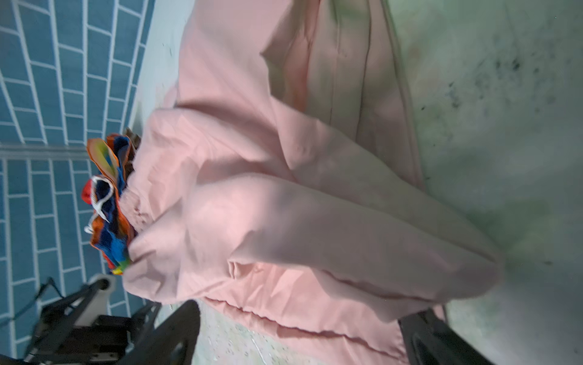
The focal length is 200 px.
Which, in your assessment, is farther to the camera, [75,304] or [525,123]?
[75,304]

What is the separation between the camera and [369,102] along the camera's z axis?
0.127 m

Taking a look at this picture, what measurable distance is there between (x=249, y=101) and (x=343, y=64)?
3.14 inches

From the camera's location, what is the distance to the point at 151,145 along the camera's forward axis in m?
0.276

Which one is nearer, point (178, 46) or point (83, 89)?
point (178, 46)

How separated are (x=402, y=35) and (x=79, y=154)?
921 millimetres

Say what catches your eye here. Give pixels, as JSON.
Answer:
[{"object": "pink shorts", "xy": [315, 221]}]

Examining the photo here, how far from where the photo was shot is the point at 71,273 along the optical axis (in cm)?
56.4

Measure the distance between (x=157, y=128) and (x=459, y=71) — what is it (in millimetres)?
301

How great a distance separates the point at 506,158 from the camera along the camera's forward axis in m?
0.090

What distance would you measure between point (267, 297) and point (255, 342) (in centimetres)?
9.3

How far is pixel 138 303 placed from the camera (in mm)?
622

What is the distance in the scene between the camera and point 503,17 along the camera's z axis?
0.088m

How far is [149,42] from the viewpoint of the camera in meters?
0.446

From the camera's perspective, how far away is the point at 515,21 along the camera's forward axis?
3.37 inches

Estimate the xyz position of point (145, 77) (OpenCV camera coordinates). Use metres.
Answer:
(-0.356, -0.247, 0.486)

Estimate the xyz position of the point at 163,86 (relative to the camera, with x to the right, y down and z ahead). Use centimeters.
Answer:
(-25.7, -18.5, 39.8)

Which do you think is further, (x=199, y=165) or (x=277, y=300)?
(x=199, y=165)
